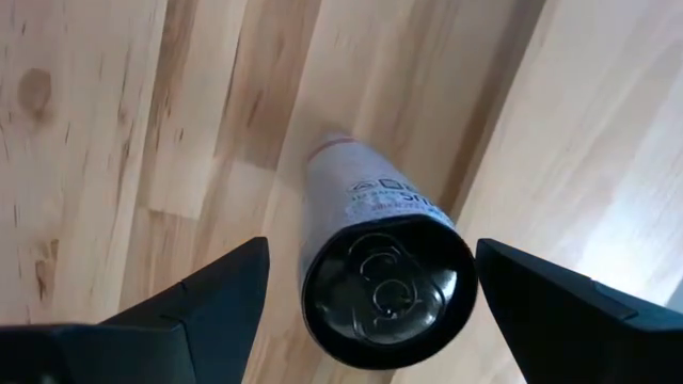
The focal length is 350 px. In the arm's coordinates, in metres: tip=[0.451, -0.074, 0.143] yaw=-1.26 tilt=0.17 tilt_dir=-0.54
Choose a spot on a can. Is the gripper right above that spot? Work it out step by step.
Can: pixel (387, 275)
Spot straight below the gripper: (381, 251)
Offset right in the image ≈ 0.001 m
Offset up in the image ≈ -0.004 m
Image right, in the arm's axes = (cos(yaw), sin(yaw)) = (cos(-1.26), sin(-1.26)) = (0.306, -0.952)
Image up, in the arm's axes = (-sin(yaw), cos(yaw)) = (0.952, 0.306)
Move = offset right * image right + offset up * image up = 0.001 * (0.306, -0.952) + (-0.004) * (0.952, 0.306) = (-0.004, -0.002) m
Goal = tip + move = (0.451, -0.074) + (-0.004, -0.002) = (0.447, -0.076) m
Distance to move = sqrt((-0.004)^2 + (-0.002)^2) = 0.004 m
Lined up (within 0.02 m)? 0.004 < 0.02, so yes
